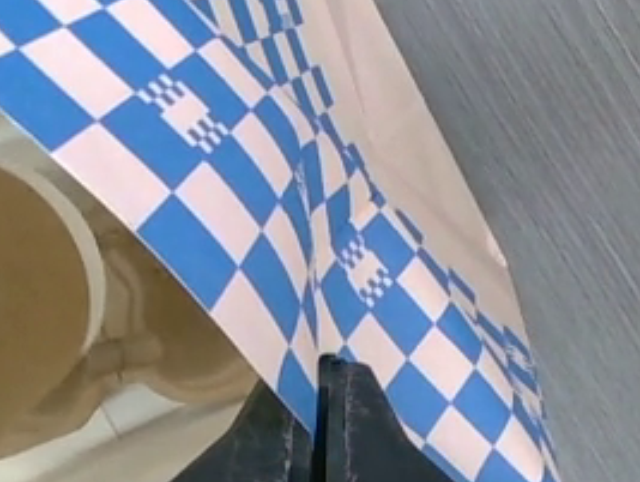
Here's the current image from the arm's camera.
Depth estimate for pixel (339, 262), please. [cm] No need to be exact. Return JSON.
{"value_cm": 18}
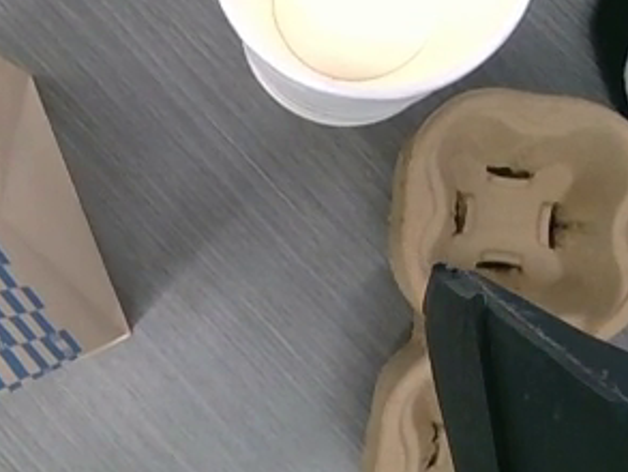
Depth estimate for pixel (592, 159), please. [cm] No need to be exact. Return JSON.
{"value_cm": 39}
